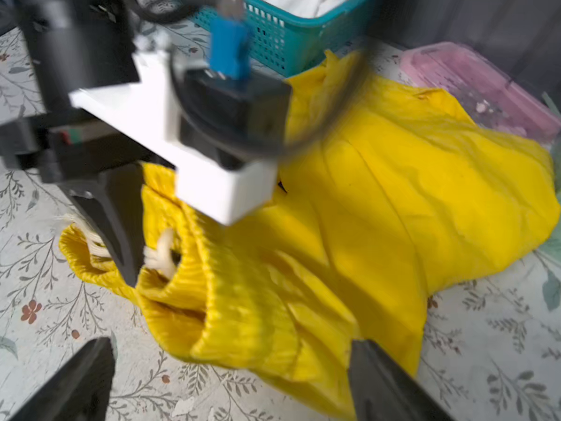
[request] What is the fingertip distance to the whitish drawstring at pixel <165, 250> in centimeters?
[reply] 7.3
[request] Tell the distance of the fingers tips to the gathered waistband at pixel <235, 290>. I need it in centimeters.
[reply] 3.2
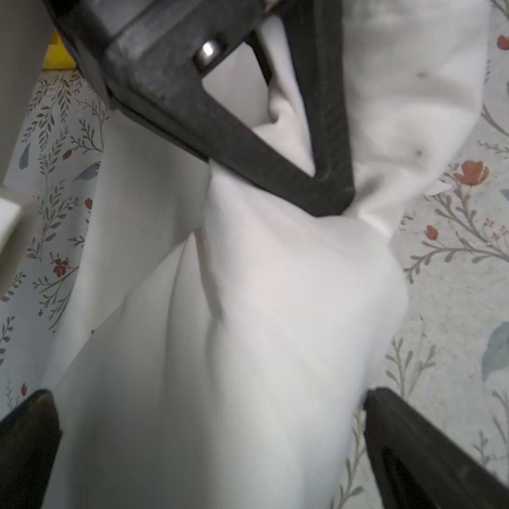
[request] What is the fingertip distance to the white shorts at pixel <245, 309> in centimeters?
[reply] 3.8
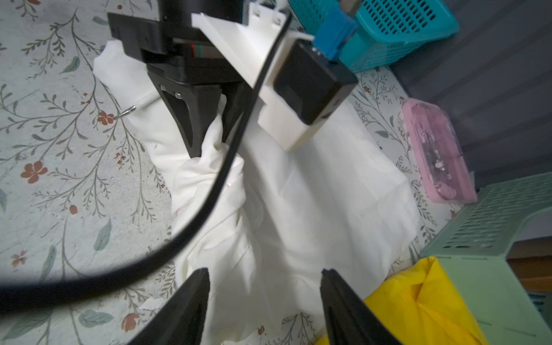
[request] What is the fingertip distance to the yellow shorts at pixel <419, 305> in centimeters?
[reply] 26.8
